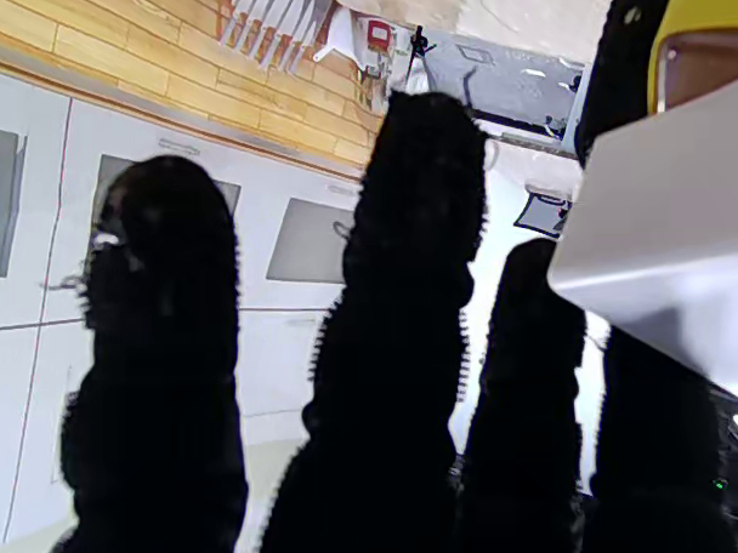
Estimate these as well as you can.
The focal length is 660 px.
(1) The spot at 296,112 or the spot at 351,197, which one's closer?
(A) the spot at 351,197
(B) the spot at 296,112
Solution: B
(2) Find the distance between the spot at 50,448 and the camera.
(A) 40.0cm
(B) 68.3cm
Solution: B
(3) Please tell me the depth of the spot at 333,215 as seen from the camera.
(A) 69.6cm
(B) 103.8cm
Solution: B
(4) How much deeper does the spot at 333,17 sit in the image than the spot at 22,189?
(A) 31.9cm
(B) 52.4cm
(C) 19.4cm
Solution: A
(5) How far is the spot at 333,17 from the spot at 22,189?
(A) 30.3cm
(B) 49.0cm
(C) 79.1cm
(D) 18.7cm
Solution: B
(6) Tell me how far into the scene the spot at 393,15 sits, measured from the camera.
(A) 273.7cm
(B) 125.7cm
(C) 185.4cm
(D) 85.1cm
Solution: D
